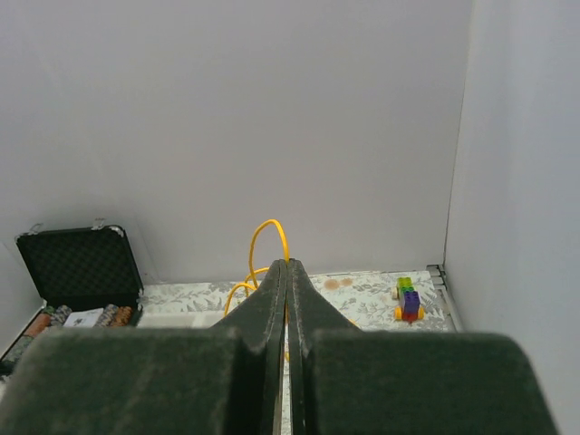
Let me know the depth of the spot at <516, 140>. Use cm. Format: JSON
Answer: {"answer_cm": 51.3}
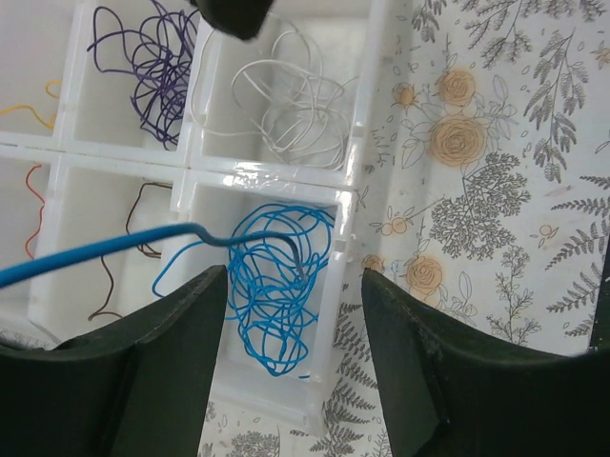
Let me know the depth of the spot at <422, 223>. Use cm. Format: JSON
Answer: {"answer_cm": 29.0}
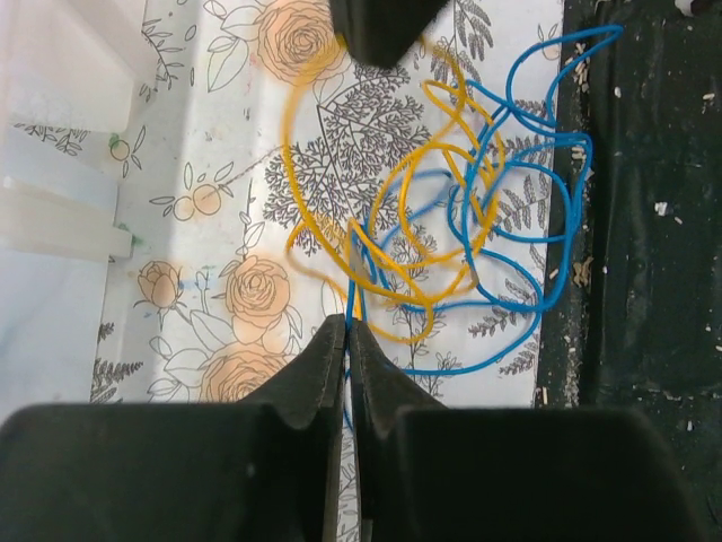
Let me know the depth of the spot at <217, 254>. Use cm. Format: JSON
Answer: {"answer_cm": 17.8}
